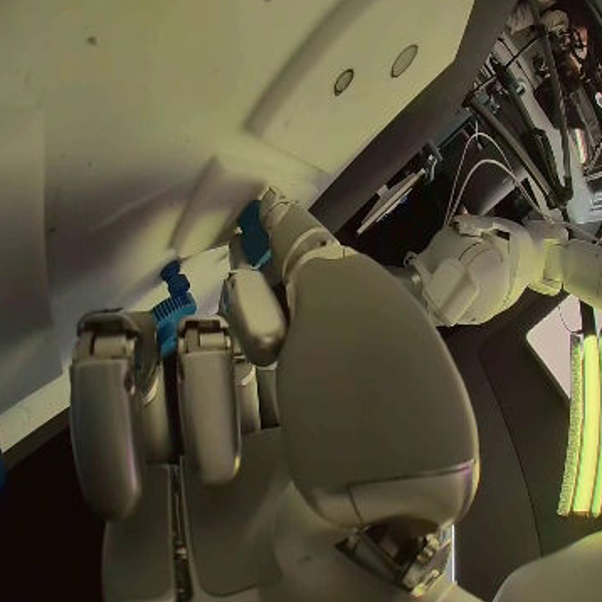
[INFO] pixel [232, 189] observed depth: 3.9 in
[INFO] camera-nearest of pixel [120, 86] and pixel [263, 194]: pixel [120, 86]
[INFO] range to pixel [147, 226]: 3.2 in
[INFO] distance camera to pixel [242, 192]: 4.3 in
